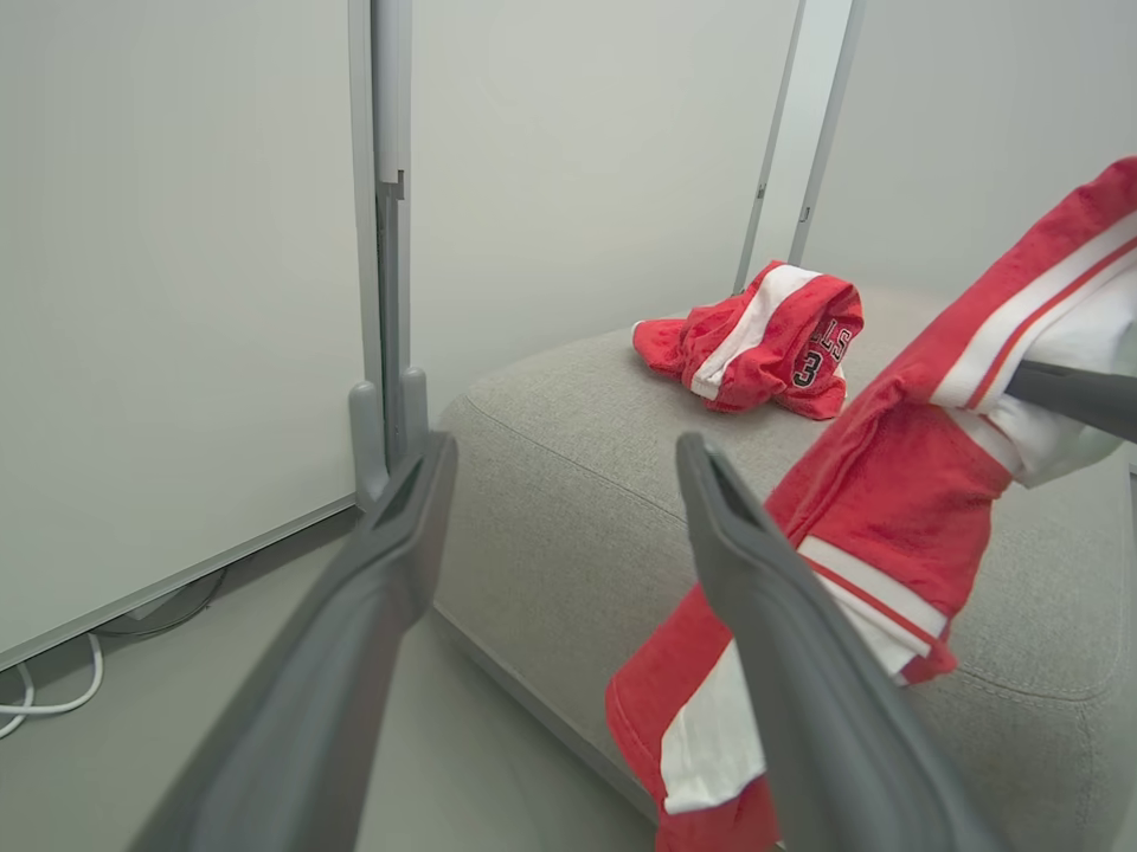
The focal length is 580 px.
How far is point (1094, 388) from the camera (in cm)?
18.0
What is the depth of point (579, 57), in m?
0.83
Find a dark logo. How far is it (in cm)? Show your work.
Position in the image: (808, 368)
Edge pixels: (806, 386), (837, 324)
Apparent size = sqrt((837 - 806)**2 + (386 - 324)**2) = 69 px
Actual size ~ 5.5 cm
Depth = focal length * actual size / apparent size = 580 * 5.5 / 69 = 46.2 cm
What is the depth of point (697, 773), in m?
0.25
